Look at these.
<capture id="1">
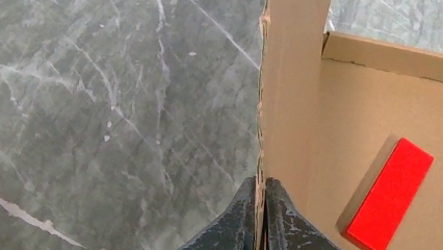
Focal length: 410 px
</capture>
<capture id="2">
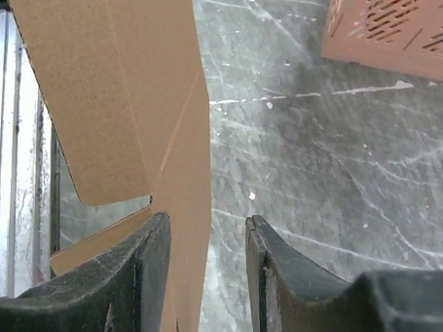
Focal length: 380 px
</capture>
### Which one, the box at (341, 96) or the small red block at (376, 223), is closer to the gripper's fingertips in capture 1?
small red block

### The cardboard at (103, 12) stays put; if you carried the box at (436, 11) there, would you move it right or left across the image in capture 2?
left

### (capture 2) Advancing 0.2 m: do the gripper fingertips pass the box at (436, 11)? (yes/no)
no

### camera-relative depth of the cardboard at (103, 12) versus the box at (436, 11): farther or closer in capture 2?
closer

